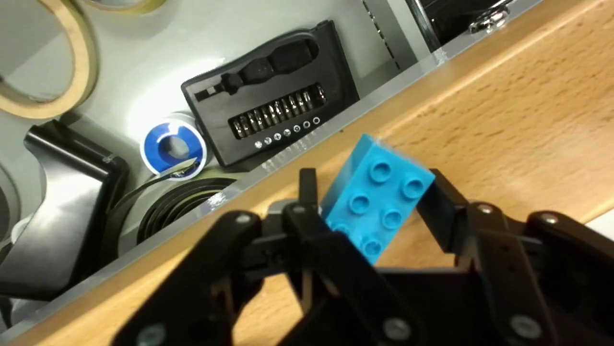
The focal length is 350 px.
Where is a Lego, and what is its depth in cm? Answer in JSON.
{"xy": [379, 199], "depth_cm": 14.9}
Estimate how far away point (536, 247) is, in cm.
11.4
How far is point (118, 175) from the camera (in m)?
0.318
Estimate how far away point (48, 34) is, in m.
0.292
